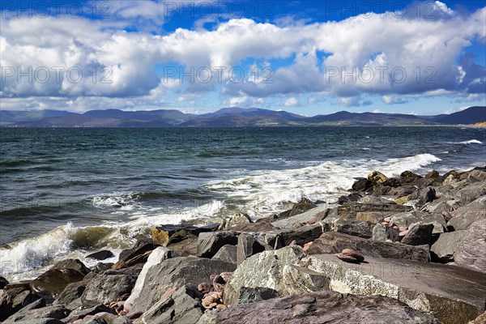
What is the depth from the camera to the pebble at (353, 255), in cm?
550.8
